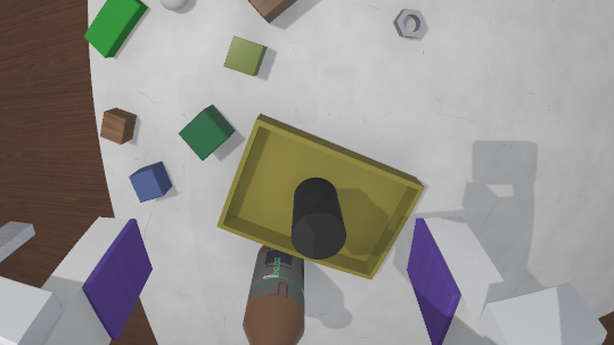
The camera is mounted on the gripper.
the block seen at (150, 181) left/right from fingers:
Left by 5.6 in
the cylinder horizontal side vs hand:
Right
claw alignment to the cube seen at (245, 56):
Left by 1.7 in, then up by 1.1 in
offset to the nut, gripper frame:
Right by 4.4 in, then up by 2.5 in, then forward by 9.3 in
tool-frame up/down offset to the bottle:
Down by 6.0 in
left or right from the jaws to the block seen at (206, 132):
Left
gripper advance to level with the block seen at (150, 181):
7.7 in
